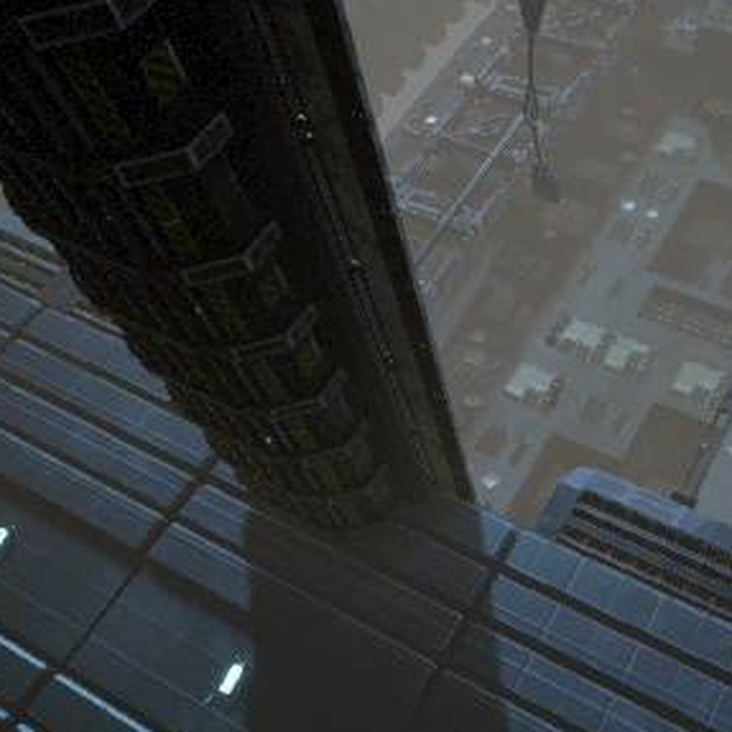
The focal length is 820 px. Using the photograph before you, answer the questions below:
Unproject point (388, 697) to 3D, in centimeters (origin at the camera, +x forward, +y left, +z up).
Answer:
(1328, -41, -560)

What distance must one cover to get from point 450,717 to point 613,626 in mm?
3139

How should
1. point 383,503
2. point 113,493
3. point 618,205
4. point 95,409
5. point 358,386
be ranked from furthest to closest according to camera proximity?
point 618,205 → point 95,409 → point 113,493 → point 383,503 → point 358,386

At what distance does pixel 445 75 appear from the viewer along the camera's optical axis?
4457 cm

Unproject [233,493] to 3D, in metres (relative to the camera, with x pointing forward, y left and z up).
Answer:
(16.30, 2.43, -2.56)

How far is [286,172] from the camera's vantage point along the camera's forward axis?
28.6 feet

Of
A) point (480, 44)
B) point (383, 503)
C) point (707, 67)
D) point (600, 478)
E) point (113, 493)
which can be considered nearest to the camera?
point (383, 503)

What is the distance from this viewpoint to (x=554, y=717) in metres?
12.2

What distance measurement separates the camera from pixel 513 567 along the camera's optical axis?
13.8 meters

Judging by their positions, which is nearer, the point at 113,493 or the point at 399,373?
the point at 399,373

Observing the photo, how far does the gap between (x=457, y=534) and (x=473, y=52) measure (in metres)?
36.6

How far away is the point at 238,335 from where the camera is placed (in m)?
9.81

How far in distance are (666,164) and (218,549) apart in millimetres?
30764

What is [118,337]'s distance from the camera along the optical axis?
64.1 feet

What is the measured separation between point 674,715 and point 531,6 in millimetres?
18753

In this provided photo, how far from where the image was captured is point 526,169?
1446 inches

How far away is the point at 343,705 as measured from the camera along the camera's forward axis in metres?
13.4

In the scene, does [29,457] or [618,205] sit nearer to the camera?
[29,457]

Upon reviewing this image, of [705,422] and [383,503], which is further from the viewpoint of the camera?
[705,422]

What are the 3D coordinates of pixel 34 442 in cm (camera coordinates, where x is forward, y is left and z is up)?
(1793, 648, -170)

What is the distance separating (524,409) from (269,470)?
20188mm

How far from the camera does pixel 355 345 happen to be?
11006 mm

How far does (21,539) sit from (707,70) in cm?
3704
